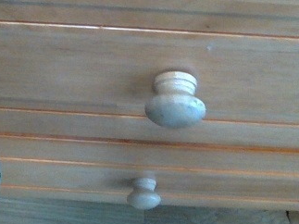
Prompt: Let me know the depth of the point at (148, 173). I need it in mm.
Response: 272 mm

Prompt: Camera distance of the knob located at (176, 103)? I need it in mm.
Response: 144 mm

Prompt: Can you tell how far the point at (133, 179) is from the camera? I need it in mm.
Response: 285 mm

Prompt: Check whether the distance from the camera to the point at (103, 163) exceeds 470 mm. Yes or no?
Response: no

